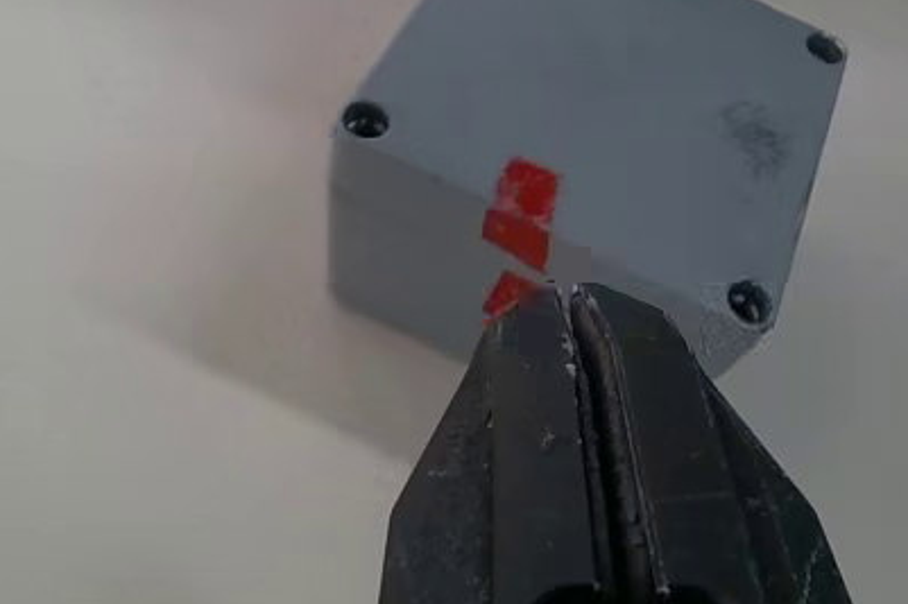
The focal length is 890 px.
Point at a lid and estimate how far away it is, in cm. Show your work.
Location: (603, 118)
Endpoints: (413, 16), (807, 199)
Size in pixels = sqrt((807 - 413)**2 + (199 - 16)**2) = 434 px
Actual size ~ 7.5 cm
Depth = focal length * actual size / size in pixels = 890 * 7.5 / 434 = 15.4 cm
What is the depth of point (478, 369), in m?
0.08
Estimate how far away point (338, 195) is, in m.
0.15
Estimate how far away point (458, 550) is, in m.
0.06
